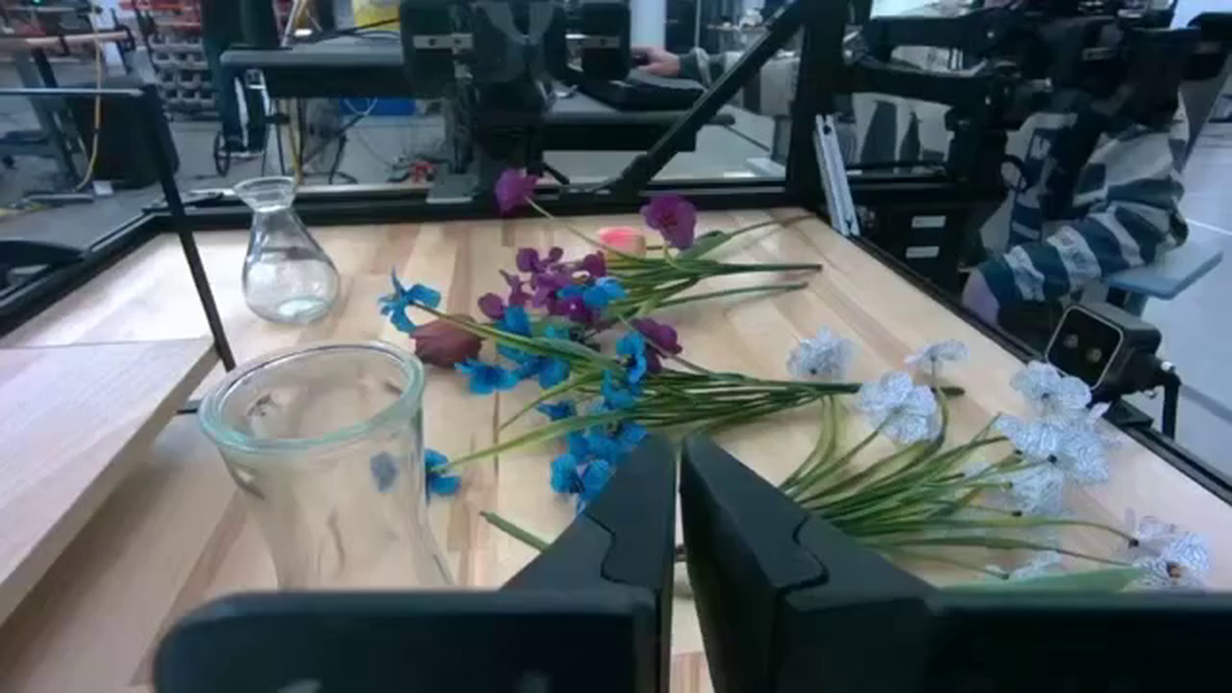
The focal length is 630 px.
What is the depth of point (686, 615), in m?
0.24
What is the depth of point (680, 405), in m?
0.38
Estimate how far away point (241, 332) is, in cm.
49.9
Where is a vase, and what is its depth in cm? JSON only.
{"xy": [289, 266], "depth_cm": 48.6}
